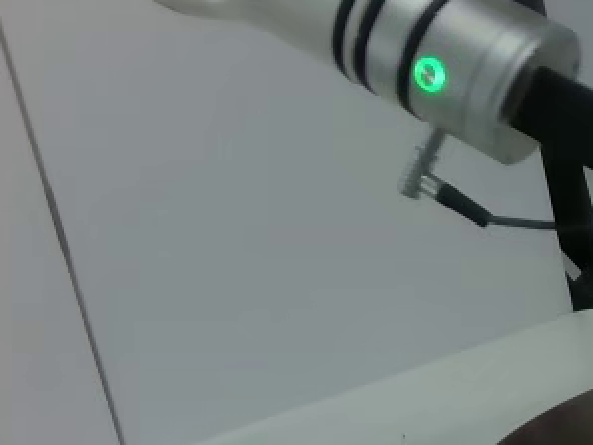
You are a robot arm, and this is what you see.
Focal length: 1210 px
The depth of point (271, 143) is 98.6 centimetres.
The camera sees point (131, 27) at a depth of 94.2 centimetres.
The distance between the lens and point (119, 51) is 93.6 centimetres.
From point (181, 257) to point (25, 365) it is 14.1 centimetres.
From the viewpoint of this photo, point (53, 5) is 91.7 centimetres away.
